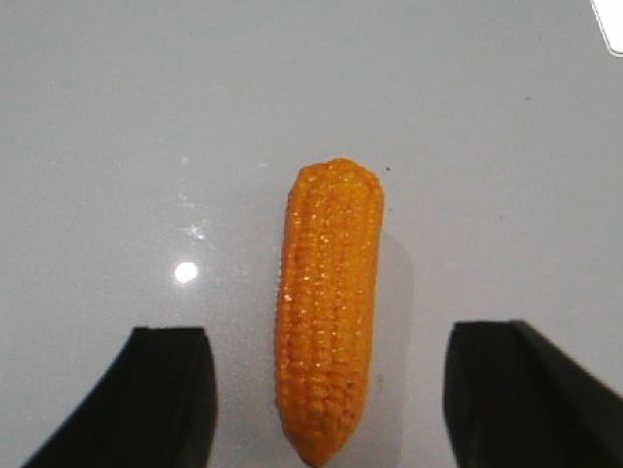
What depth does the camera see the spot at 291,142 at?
37.7 cm
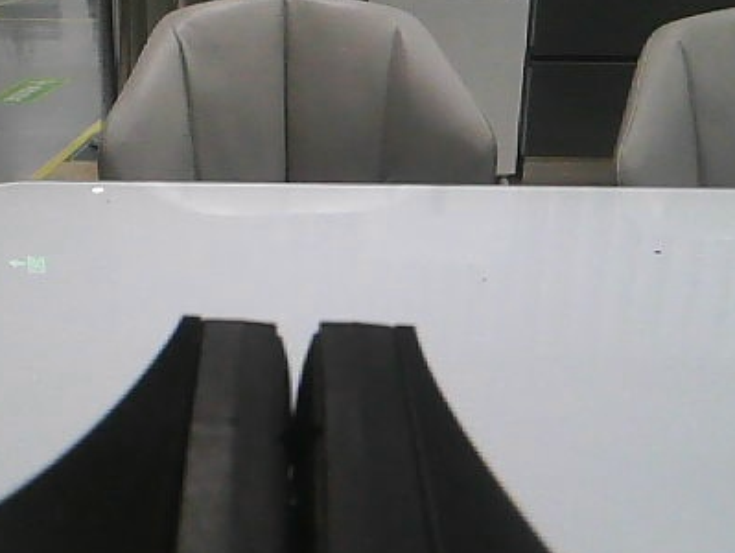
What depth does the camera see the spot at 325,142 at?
119.8 cm
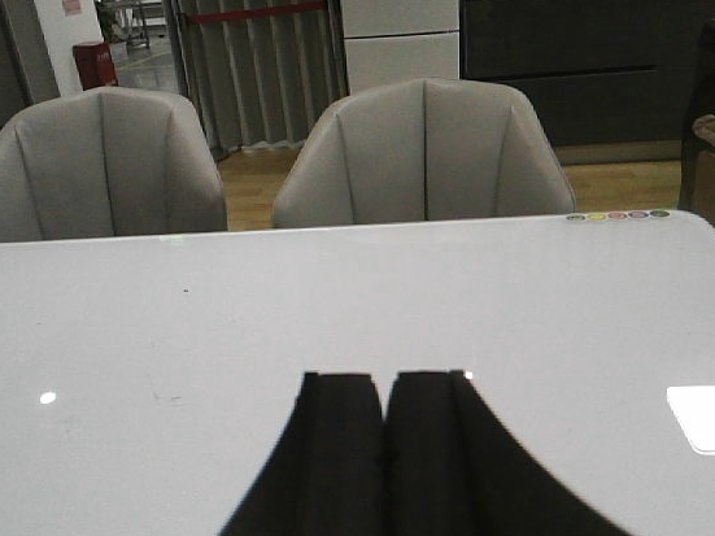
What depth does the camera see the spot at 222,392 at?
60.4 cm
